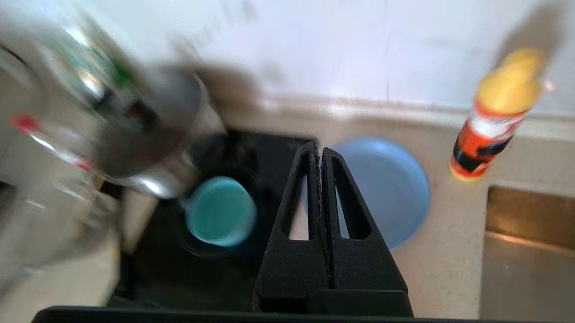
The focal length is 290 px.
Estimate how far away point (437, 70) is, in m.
0.420
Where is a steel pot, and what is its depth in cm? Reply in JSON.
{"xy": [134, 121], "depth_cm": 55.2}
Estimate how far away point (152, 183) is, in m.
0.507
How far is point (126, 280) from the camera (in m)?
0.525
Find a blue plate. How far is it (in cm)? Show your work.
Position in the image: (391, 190)
Edge pixels: (366, 138), (417, 229)
Span in the image = √((417 - 366)² + (229 - 138)²) = 104 px
Actual span ≈ 17.8 cm
Distance = focal length × actual span / span in the image = 290 × 17.8 / 104 = 49.6 cm
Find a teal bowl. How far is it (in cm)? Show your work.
Position in the image: (221, 211)
Edge pixels: (200, 240), (242, 186)
Span in the image = √((242 - 200)² + (240 - 186)²) = 68 px
Actual span ≈ 11.4 cm
Distance = focal length × actual span / span in the image = 290 × 11.4 / 68 = 48.6 cm
